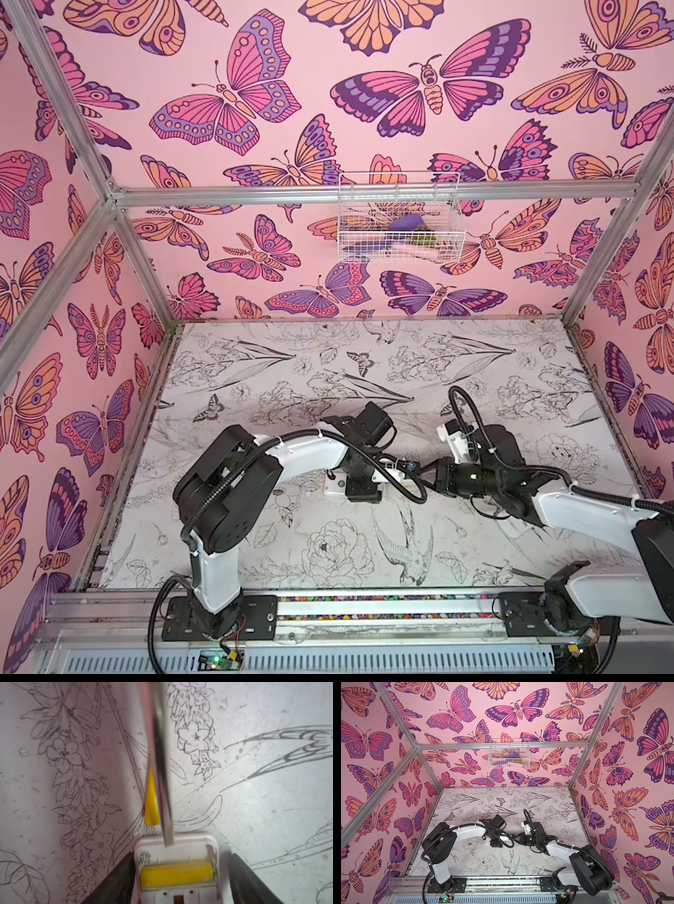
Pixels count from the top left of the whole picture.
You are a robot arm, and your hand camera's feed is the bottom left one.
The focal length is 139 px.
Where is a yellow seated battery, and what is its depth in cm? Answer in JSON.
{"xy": [176, 875], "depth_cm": 8.3}
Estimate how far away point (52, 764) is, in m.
0.091
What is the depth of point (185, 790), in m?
0.091
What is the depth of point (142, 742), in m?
0.088
